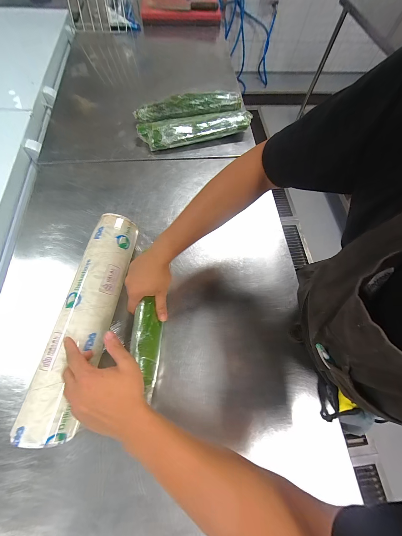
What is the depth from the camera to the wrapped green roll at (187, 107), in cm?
66.9
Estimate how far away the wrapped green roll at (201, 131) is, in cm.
66.1
